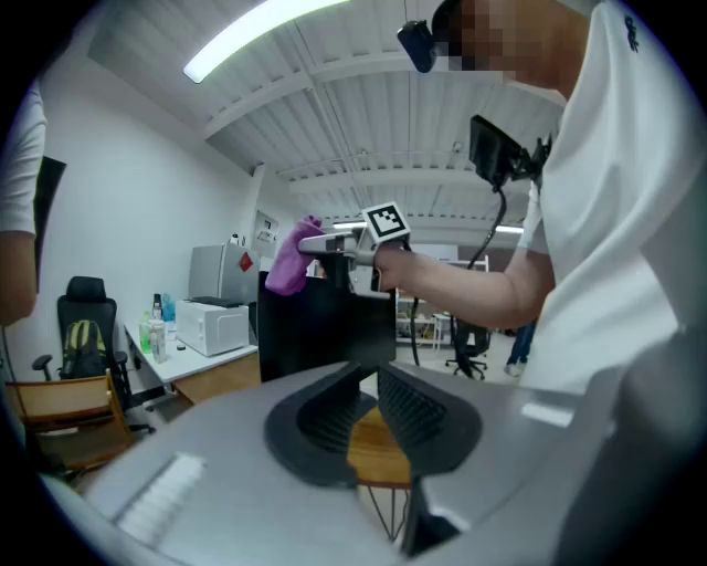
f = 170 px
1. Where along the depth axis is the surface at (304, 234), counting from the camera? Tell me briefly.
Roughly 0.28m from the viewpoint.
2. Estimate how far from the lens the monitor at (320, 321) is. Tell me briefly.
Looks like 0.42m.
3. Which has the larger depth value, the cloth at (289, 257) or the surface at (489, 334)? Tell me briefly.
The surface at (489, 334), by depth.
4. Any idea how far the surface at (489, 334) is from the cloth at (289, 257)? Tell me briefly.
approx 2.45m
